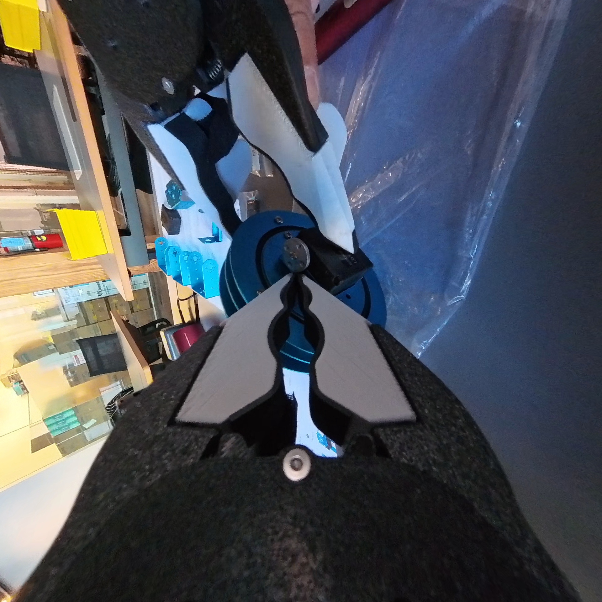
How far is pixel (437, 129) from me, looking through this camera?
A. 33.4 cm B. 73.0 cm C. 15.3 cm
C
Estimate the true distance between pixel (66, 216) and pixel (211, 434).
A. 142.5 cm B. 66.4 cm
A
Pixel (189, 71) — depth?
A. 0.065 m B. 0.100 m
B
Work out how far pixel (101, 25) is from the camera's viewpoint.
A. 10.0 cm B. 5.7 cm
A
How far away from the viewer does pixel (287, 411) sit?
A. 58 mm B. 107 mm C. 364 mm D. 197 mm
C
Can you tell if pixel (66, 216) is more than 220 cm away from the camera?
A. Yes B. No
B
